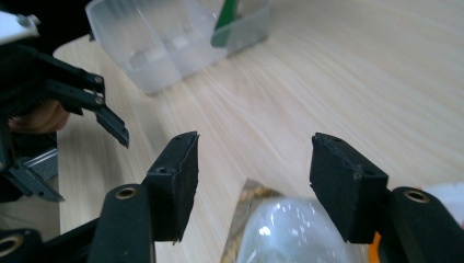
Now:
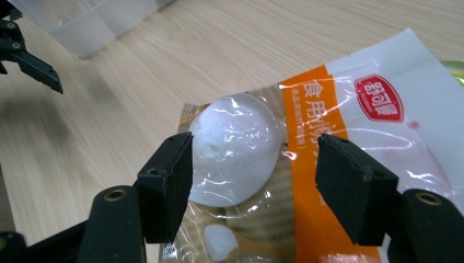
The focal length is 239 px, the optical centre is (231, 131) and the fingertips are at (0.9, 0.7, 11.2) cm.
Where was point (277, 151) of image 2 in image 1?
out of view
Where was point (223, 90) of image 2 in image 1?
[288, 168]
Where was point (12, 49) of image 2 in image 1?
[95, 105]
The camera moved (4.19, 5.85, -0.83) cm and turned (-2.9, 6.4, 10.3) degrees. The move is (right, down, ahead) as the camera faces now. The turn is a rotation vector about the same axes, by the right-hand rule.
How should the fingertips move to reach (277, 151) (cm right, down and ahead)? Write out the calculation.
In image 1: out of view, so can't triangulate
Depth ≈ 15.5 cm
Right of the camera = (x - centre x) * depth / focal length = (277 - 231) * 15.5 / 239 = 3.0 cm
Down from the camera = (y - centre y) * depth / focal length = (151 - 131) * 15.5 / 239 = 1.3 cm
Offset = (right, down, depth) - fingertips = (3.0, 1.3, 15.5) - (0.9, 0.7, 11.2) = (2.1, 0.6, 4.3) cm
Between the fingers? no
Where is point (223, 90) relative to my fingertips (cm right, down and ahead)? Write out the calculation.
In image 1: (288, 168)
Lens distortion: small
With the camera's turn undone = (288, 168) rotated by (2.9, -6.4, -10.3) degrees = (265, 147)
Shift in y = 147 - 90 = 57 px
Pixels from centre = 147 - 131 = 16 px
Depth = (focal length * move down - pixels from centre * move ahead) / shift = (239 * 5.85 - 16 * (-0.83)) / 57 = (1398.15 - (-13.28)) / 57 = 1411.43 / 57 = 24.8 cm
Right of the camera = (x - centre x) * depth / focal length = (223 - 231) * 24.8 / 239 = -0.8 cm
Down from the camera = (y - centre y) * depth / focal length = (90 - 131) * 24.8 / 239 = -4.3 cm
Offset = (right, down, depth) - fingertips = (-0.8, -4.3, 24.8) - (0.9, 0.7, 11.2) = (-1.7, -5.0, 13.6) cm
Between the fingers? no
